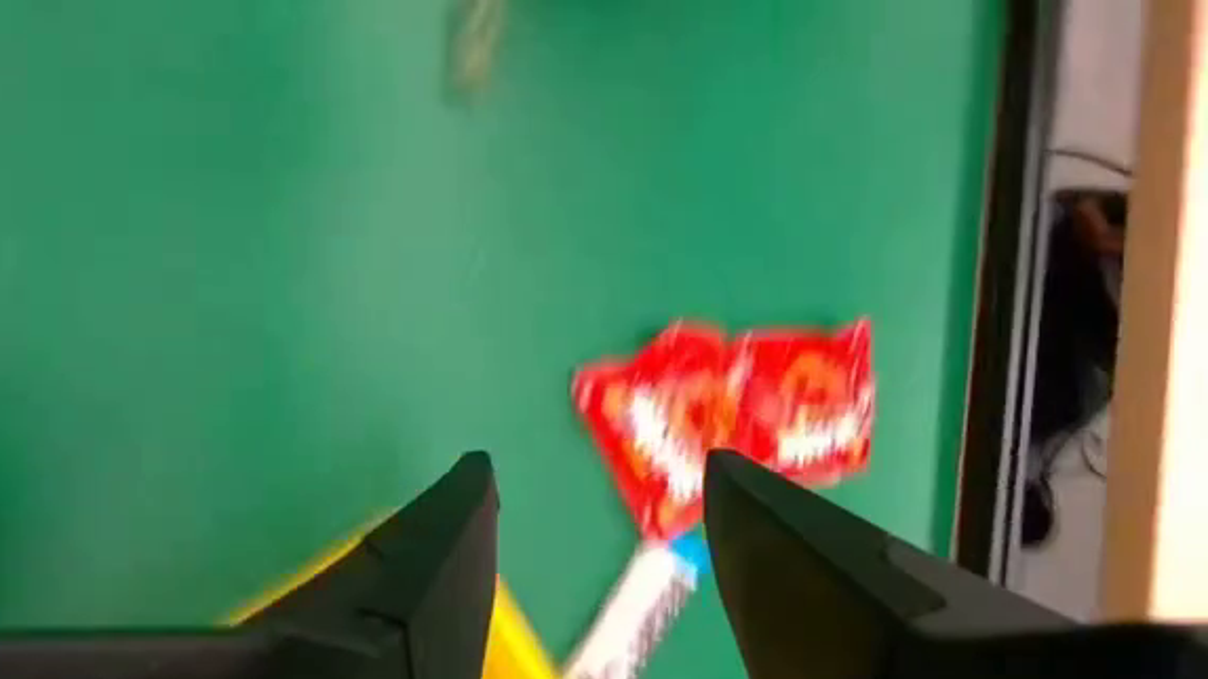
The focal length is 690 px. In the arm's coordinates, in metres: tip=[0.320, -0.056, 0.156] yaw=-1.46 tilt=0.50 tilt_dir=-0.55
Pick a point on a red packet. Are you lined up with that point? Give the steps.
Red packet: pixel (734, 422)
Going straight down, the gripper lands at: (423, 439)
Error right in the image ≈ 0.134 m
Error up in the image ≈ 0.006 m
Image right, in the arm's axes = (cos(yaw), sin(yaw)) = (cos(-1.46), sin(-1.46)) = (0.111, -0.994)
Image up, in the arm's axes = (-sin(yaw), cos(yaw)) = (0.994, 0.111)
Move = error right × image right + error up × image up = 0.134 × (0.111, -0.994) + 0.006 × (0.994, 0.111) = (0.021, -0.133) m
Goal = tip + move = (0.320, -0.056) + (0.021, -0.133) = (0.341, -0.189) m
Distance to move = √(0.021² + (-0.133)²) = 0.135 m
Lined up (within 0.02 m)? 0.135 ≥ 0.02, so no
